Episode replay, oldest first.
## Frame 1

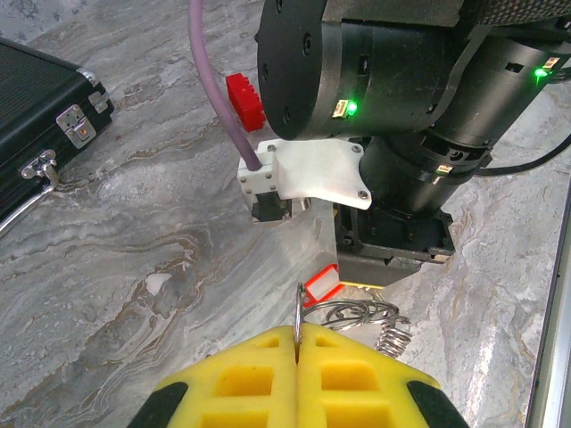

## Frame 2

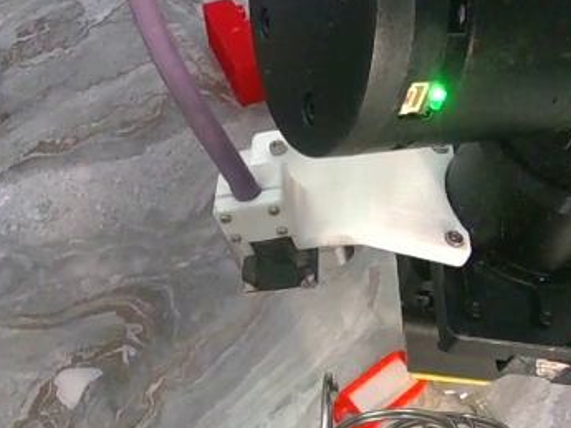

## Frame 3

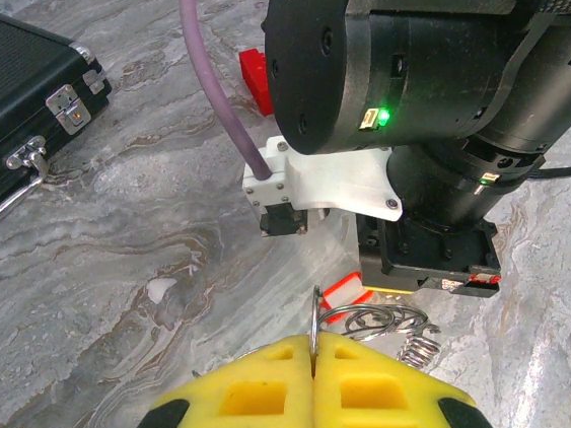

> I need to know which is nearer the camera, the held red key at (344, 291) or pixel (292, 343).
pixel (292, 343)
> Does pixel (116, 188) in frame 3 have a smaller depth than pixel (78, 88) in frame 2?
Yes
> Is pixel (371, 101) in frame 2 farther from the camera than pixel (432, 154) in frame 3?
No
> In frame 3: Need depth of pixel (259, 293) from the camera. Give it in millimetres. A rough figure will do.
293
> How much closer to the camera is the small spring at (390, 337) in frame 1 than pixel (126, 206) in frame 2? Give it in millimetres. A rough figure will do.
89
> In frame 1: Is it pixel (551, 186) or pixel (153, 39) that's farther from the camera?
pixel (153, 39)
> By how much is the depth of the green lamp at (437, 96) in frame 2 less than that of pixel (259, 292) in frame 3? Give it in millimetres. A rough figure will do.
182
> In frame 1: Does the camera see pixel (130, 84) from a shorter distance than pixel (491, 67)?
No
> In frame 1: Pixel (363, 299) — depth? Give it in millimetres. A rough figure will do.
286
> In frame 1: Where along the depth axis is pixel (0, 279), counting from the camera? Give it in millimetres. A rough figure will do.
300
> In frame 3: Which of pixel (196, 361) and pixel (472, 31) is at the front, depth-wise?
pixel (472, 31)
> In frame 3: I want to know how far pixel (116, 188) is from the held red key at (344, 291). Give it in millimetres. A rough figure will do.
215
